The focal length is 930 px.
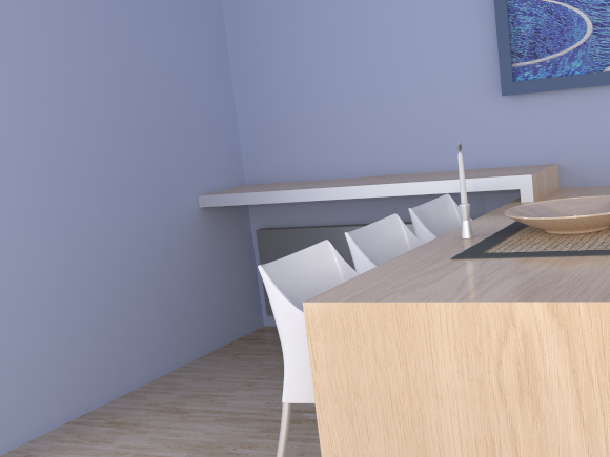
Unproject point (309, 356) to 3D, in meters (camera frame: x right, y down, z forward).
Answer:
(0.01, 0.36, 2.59)

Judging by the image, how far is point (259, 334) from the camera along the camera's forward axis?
17.5ft

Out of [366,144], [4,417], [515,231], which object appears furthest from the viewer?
[366,144]

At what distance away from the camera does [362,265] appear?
330cm

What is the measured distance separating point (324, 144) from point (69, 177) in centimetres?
147

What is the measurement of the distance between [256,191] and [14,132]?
1329 millimetres

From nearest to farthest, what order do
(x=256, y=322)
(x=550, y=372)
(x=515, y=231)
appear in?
(x=550, y=372) → (x=515, y=231) → (x=256, y=322)

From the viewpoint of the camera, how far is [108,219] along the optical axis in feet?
14.5

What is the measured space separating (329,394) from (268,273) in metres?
0.50

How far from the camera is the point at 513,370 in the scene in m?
2.29

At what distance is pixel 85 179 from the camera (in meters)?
4.30

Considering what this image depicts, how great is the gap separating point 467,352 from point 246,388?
2.12m

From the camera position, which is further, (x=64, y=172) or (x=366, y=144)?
(x=366, y=144)

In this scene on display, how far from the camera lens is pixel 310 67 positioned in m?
5.07

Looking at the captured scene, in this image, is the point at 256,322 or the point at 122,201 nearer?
the point at 122,201

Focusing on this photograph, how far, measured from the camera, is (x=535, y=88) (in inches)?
174

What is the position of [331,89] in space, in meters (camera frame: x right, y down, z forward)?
(0.15, -0.74, 5.03)

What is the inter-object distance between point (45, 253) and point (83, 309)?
33 centimetres

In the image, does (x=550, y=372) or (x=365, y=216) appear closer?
(x=550, y=372)

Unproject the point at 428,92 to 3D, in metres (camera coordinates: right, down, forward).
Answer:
(0.63, -0.69, 4.76)

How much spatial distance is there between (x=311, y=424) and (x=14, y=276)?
1.37m

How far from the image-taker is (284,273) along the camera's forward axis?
119 inches

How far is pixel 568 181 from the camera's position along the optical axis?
4478 millimetres
